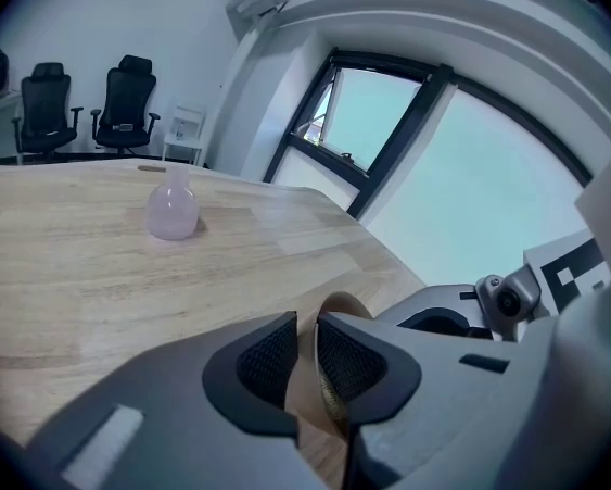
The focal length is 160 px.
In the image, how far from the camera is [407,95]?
0.727m

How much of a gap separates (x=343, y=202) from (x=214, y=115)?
5.486 feet

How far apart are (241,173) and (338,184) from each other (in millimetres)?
875

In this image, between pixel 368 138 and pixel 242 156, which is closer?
pixel 368 138

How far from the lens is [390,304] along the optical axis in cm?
33.5

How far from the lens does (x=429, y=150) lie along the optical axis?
71.3cm

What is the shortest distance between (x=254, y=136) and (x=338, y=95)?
33.33 inches

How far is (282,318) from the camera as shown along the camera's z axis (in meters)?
0.098

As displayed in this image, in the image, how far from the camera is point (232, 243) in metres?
0.254

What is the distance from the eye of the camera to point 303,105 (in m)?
1.155

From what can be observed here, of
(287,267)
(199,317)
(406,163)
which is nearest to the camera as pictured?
(199,317)

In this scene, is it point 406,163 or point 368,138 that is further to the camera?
point 368,138

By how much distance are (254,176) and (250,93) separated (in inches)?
33.84

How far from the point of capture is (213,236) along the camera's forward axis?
244 millimetres

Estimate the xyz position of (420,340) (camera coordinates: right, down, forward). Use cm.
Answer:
(4.9, 4.2, 5.7)

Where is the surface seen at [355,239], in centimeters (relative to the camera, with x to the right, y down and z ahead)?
(16.9, -1.7, 54.0)

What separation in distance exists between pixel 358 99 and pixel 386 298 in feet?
4.814

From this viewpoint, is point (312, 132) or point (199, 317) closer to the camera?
point (199, 317)

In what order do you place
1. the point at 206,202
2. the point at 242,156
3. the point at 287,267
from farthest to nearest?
the point at 242,156 > the point at 206,202 > the point at 287,267

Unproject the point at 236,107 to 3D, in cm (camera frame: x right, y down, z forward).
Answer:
(-77.5, -149.7, 137.6)

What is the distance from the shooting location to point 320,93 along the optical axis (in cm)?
111.6

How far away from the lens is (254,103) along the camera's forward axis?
115.5 cm

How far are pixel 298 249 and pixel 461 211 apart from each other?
0.929m
